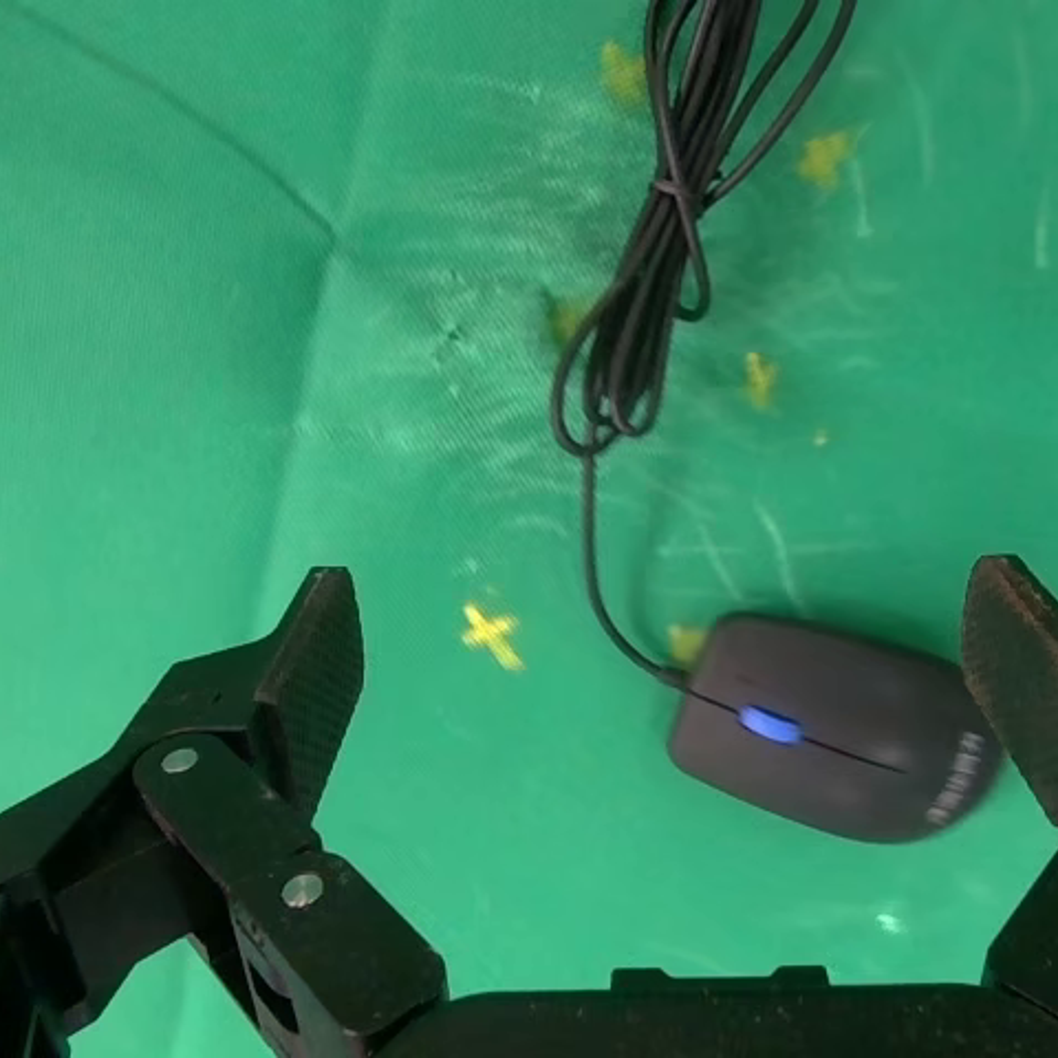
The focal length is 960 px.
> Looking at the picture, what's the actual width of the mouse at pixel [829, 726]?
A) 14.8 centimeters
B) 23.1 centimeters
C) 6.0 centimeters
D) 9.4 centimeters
C
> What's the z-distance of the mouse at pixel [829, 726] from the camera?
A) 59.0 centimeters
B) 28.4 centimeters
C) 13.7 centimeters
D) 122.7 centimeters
B
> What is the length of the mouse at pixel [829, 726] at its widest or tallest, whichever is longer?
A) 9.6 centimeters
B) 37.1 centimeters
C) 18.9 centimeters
A
